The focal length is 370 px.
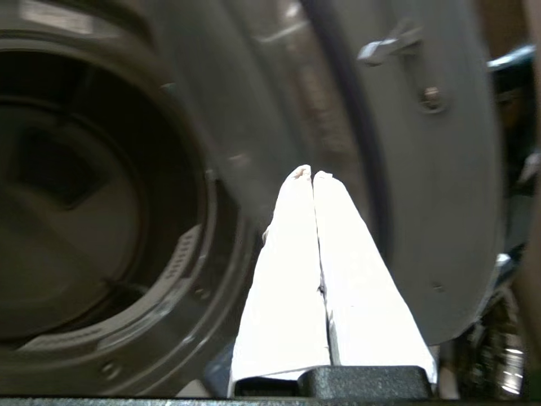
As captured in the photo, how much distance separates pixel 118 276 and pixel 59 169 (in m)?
0.341

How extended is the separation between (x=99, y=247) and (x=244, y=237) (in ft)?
2.065

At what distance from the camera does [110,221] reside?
3.597 feet

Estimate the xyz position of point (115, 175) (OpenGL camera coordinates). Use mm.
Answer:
(-463, 84, -1117)

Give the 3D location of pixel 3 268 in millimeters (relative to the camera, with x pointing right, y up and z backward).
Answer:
(-676, -165, -941)

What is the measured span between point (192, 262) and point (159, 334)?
0.390 feet

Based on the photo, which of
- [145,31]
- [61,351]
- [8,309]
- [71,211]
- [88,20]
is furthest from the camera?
[71,211]

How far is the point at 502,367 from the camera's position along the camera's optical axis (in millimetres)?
1121

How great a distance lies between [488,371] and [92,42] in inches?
50.53

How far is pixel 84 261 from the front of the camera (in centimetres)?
105.2

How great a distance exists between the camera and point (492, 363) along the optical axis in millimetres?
1093

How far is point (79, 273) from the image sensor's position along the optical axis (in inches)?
40.96

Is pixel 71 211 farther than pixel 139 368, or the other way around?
pixel 71 211

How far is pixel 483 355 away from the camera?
1.070 metres

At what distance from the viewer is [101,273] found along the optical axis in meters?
1.072

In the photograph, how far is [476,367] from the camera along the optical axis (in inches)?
40.99

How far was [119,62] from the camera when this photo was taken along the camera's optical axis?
0.541m

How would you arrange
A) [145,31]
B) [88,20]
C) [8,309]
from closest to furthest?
[88,20], [145,31], [8,309]

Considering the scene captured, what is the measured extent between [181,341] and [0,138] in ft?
2.536

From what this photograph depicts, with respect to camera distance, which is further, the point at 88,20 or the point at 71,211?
the point at 71,211

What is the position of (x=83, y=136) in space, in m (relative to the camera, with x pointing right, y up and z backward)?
(-0.535, 0.190, -1.068)

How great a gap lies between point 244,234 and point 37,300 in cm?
68.8

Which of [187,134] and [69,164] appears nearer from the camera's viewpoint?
[187,134]
